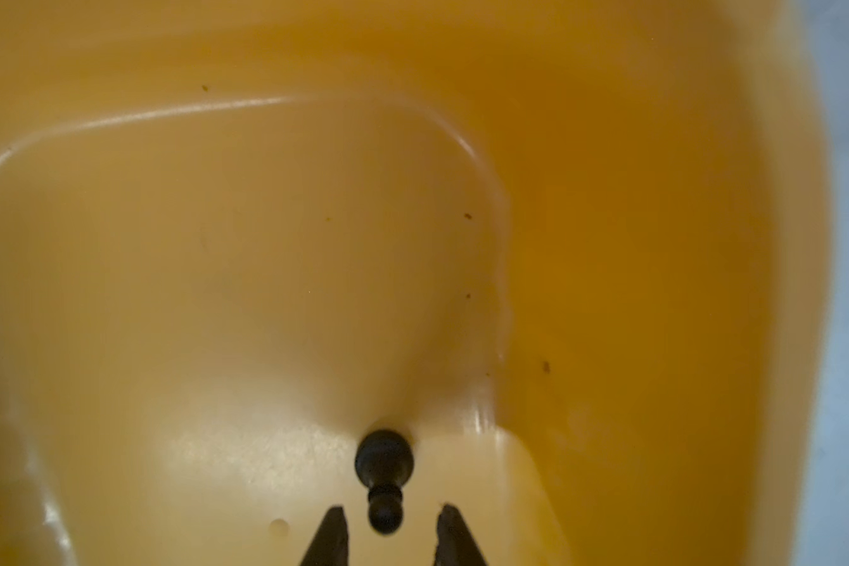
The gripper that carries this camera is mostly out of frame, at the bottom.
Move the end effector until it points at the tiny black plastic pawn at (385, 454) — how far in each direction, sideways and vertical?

right 0.0 cm / up 0.3 cm

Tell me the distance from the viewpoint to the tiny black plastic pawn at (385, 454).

10.9 cm

